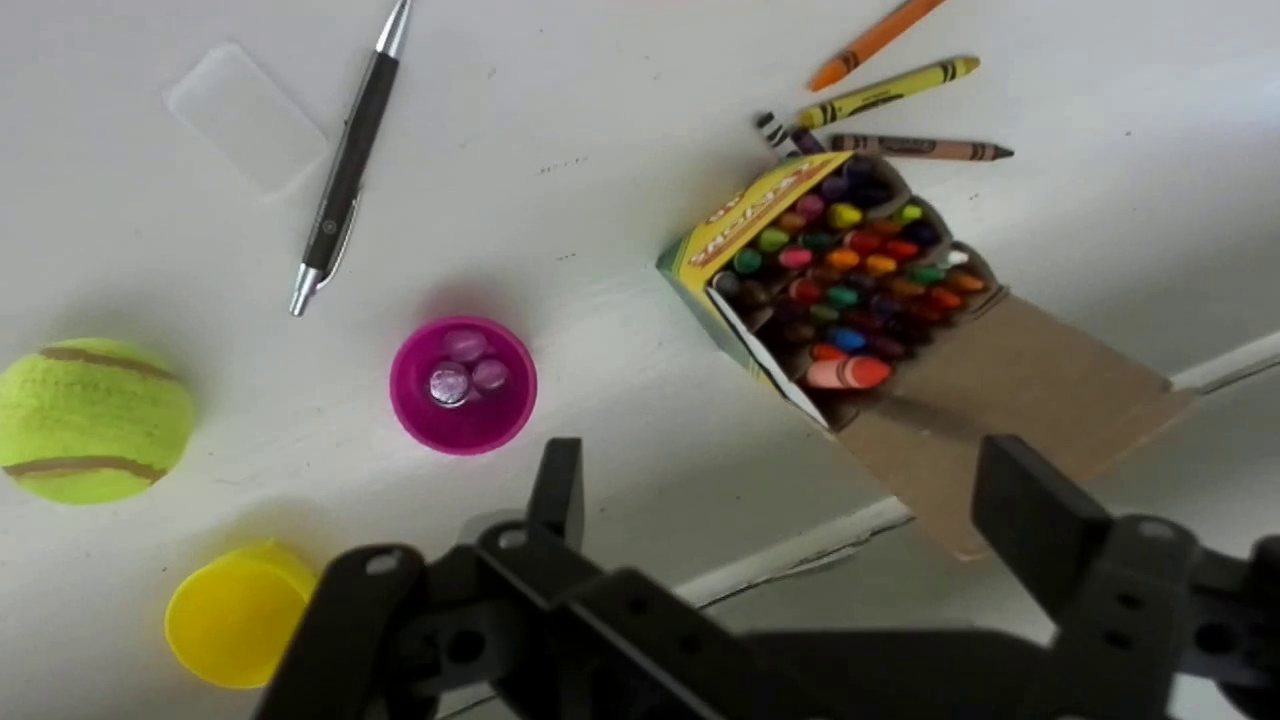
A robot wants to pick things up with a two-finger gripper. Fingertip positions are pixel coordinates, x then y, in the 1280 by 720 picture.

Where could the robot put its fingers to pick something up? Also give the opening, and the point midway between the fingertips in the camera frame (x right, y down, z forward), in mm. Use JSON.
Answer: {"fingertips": [[778, 403], [1004, 252]], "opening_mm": 89, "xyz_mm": [80, -12, 239]}

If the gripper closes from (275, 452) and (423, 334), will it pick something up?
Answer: No

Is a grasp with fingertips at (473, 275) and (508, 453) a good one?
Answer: Yes

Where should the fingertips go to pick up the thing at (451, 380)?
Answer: [[376, 349], [557, 390]]

